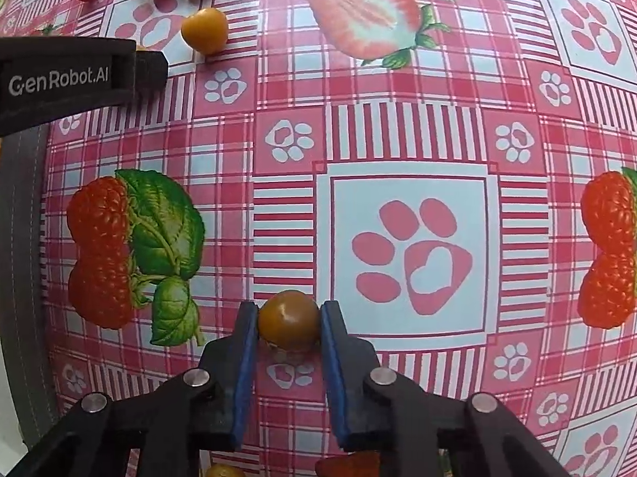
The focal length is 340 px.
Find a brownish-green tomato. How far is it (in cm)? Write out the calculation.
Pixel: (290, 315)
Edge pixels: (288, 290), (288, 350)
Size in the image = 350 − 290 = 60 px
Physical size ≈ 2.1 cm
Depth = focal length × physical size ÷ size in the image = 340 × 2.1 ÷ 60 = 11.9 cm
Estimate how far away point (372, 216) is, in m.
0.127
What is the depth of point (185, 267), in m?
0.142
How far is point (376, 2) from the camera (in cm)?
12.9
